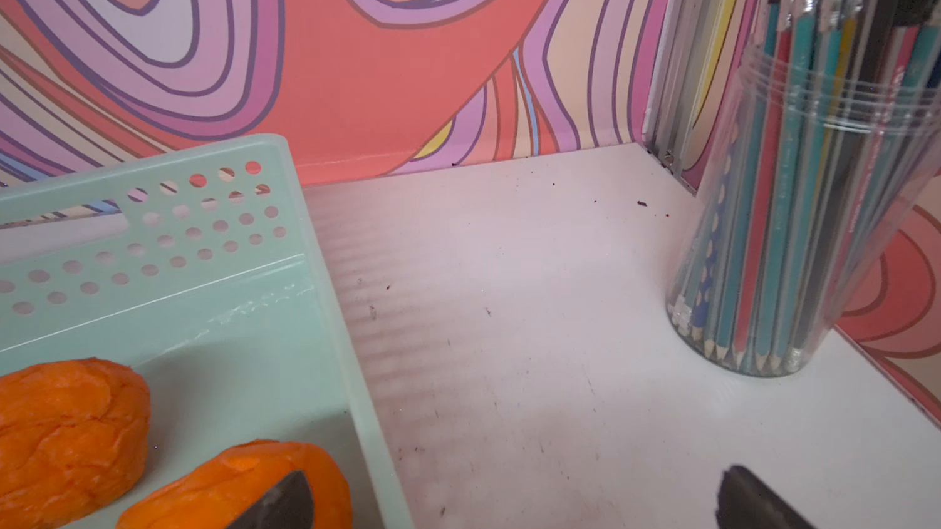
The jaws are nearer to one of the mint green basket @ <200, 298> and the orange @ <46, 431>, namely the orange.
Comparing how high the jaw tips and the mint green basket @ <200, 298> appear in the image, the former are lower.
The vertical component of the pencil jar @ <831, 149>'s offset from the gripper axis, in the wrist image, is 49 mm up.
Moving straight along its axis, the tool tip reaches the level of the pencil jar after 96 mm.
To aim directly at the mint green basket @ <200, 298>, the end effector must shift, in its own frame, down.
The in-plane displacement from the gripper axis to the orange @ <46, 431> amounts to 177 mm to the left and 38 mm down.
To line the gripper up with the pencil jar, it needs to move 116 mm to the right.
